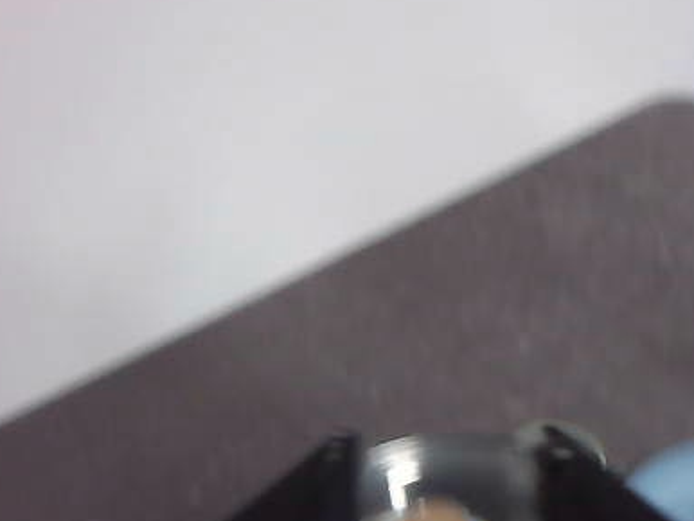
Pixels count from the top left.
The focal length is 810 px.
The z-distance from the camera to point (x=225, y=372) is 0.831 m.
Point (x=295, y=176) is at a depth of 0.896 m.
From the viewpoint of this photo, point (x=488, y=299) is 0.851 m away.
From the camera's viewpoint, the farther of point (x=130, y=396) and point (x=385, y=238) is point (x=385, y=238).
